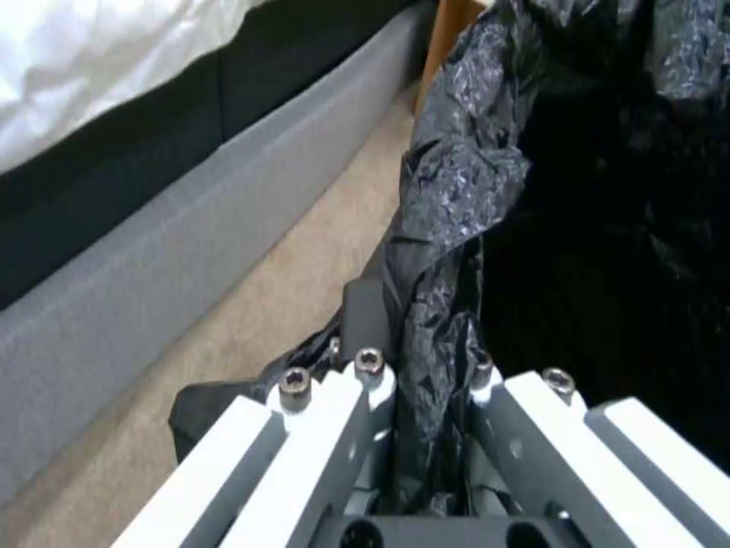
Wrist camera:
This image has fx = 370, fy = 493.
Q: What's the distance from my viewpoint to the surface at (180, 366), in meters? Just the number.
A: 0.540
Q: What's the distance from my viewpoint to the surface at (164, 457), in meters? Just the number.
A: 0.471
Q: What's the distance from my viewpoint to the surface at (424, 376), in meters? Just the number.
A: 0.096
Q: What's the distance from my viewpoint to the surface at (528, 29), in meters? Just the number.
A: 0.152
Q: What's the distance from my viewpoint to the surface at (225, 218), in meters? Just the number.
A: 0.540
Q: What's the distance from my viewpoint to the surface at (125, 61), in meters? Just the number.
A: 0.298
